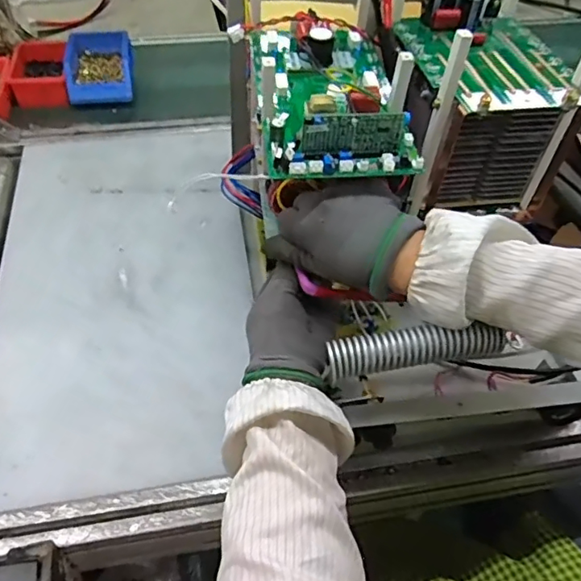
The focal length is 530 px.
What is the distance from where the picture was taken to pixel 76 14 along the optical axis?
1227 mm

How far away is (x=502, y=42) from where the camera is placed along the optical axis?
0.557 metres

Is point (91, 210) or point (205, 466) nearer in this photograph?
point (205, 466)

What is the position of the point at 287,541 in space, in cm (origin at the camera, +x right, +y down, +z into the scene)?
(-0.2, 15.6, 32.4)

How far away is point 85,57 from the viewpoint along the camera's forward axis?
963 millimetres

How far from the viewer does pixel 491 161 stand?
1.855 ft

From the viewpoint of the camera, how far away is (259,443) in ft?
1.214

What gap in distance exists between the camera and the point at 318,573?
0.319 metres

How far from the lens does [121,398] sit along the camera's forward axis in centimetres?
53.6

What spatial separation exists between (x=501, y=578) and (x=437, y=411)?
10.63 inches

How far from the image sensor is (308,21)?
53.5 centimetres

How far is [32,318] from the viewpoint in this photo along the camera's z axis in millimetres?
585

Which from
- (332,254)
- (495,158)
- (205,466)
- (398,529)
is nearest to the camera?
(332,254)

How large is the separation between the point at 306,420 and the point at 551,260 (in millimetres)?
205

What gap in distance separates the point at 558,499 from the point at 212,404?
0.456 m

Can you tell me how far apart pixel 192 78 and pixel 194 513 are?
2.552 feet

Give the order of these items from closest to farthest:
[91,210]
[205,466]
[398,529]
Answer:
[205,466], [398,529], [91,210]

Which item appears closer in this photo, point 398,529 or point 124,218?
point 398,529

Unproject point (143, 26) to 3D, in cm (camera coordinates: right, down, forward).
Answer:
(-30.9, -55.1, 113.8)

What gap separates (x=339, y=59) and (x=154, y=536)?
1.570ft

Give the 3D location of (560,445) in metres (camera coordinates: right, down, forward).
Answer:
(0.279, 0.161, 0.558)

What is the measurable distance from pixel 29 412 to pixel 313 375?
0.994ft

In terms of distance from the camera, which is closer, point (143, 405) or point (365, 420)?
point (365, 420)
